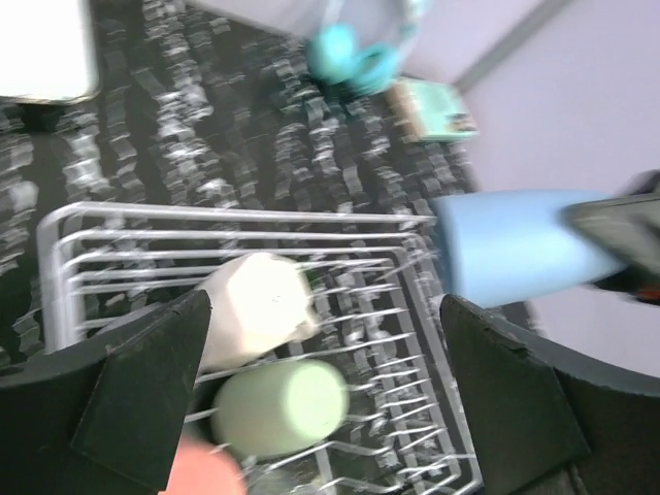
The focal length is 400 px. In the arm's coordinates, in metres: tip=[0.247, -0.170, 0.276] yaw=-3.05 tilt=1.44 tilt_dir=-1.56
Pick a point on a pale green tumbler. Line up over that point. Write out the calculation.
Pale green tumbler: at (278, 407)
Where the gripper would land: (155, 408)
Gap right in the image ≈ 0.055 m
Gap up in the image ≈ -0.010 m
Image right, in the arm's axes = (cos(yaw), sin(yaw)) = (cos(-3.05), sin(-3.05)) = (-0.996, -0.091)
Image up, in the arm's axes = (-sin(yaw), cos(yaw)) = (0.091, -0.996)
Move = gap right × image right + gap up × image up = 0.055 × (-0.996, -0.091) + (-0.010) × (0.091, -0.996) = (-0.056, 0.005) m
Goal = tip + move = (0.247, -0.170) + (-0.056, 0.005) = (0.191, -0.165) m
Distance to move = √((-0.056)² + 0.005²) = 0.056 m
Lined up to begin with (within 0.02 m)? 0.056 ≥ 0.02, so no
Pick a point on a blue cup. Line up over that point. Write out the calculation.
Blue cup: at (509, 248)
Where the gripper would land: (155, 408)
Gap right in the image ≈ 0.116 m
Gap up in the image ≈ 0.059 m
Image right, in the arm's axes = (cos(yaw), sin(yaw)) = (cos(-3.05), sin(-3.05)) = (-0.996, -0.091)
Image up, in the arm's axes = (-sin(yaw), cos(yaw)) = (0.091, -0.996)
Move = gap right × image right + gap up × image up = 0.116 × (-0.996, -0.091) + 0.059 × (0.091, -0.996) = (-0.110, -0.069) m
Goal = tip + move = (0.247, -0.170) + (-0.110, -0.069) = (0.137, -0.239) m
Distance to move = √((-0.110)² + (-0.069)²) = 0.130 m
Lined up to begin with (within 0.02 m)? 0.130 ≥ 0.02, so no
